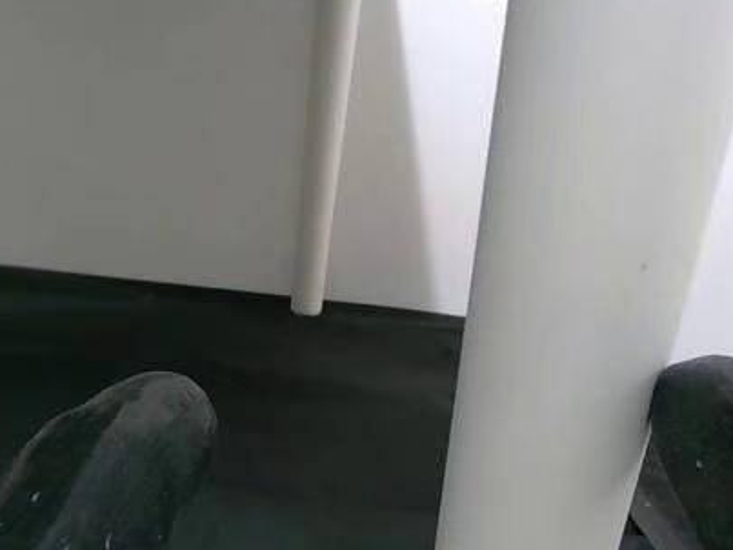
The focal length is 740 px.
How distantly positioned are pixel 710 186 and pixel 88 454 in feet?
0.26

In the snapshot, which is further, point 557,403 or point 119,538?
point 557,403

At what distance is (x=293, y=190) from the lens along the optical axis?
613 mm

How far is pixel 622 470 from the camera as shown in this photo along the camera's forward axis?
0.10 meters

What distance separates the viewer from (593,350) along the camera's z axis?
0.10 metres

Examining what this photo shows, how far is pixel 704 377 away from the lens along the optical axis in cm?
8.9

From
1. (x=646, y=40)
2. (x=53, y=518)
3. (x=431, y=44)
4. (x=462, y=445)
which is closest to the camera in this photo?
(x=53, y=518)

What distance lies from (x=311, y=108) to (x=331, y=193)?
68 mm

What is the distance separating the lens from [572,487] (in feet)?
0.33

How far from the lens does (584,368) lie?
96 millimetres

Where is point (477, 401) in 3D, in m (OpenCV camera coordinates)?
(0.016, 0.018, 0.106)

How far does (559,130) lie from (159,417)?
5.8 centimetres

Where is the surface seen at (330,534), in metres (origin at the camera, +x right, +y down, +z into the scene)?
(-0.015, 0.104, 0.289)

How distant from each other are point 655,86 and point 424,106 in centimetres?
50.8

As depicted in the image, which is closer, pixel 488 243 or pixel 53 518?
pixel 53 518

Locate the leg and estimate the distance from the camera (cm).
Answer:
[579,314], 9.4 cm

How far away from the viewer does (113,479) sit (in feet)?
0.22

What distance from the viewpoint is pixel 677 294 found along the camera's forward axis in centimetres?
9.7
